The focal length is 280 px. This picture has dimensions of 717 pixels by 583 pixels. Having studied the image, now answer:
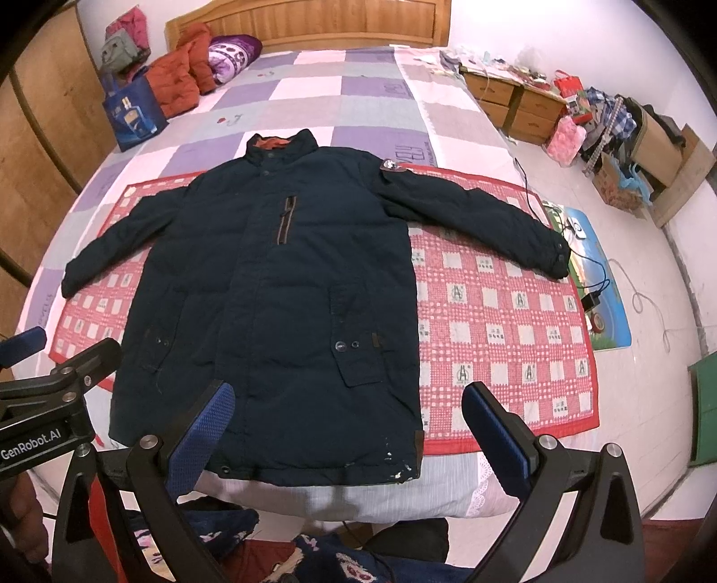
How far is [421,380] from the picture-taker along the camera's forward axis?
1.429 feet

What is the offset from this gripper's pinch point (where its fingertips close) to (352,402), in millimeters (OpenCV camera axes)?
(-1, 113, 268)

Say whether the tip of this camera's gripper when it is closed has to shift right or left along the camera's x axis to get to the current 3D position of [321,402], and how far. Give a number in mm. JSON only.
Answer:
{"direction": "left", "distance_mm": 49}

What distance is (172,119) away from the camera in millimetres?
966

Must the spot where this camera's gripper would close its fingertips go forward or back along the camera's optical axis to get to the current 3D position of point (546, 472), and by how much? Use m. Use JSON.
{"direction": "back", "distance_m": 0.078}

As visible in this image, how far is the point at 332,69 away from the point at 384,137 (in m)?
0.84

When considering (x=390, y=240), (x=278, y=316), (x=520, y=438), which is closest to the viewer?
(x=520, y=438)

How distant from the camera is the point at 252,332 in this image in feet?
1.43

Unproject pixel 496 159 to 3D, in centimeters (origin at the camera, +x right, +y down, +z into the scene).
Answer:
(48.5, -48.4, 74.5)

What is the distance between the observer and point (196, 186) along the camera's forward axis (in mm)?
640

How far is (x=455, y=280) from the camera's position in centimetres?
52.1

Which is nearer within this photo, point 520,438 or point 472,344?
point 520,438

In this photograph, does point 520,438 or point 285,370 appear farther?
point 285,370

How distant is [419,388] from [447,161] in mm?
659

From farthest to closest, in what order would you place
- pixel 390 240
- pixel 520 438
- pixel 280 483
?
pixel 390 240, pixel 280 483, pixel 520 438

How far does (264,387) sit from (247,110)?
1134mm

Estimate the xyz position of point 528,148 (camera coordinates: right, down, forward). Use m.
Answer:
(1.374, -1.206, 1.575)

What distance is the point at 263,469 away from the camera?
13.60 inches

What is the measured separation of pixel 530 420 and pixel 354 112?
108.2cm

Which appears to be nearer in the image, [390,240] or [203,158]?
[390,240]

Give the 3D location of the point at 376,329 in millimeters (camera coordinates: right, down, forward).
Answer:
(40, 44, 452)

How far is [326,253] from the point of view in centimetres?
51.5

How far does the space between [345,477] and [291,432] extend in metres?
0.11

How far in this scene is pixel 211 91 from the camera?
3.530ft

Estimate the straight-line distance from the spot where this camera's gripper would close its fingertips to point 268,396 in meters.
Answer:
0.31

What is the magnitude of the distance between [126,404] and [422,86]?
1600mm

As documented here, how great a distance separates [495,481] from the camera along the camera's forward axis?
0.36m
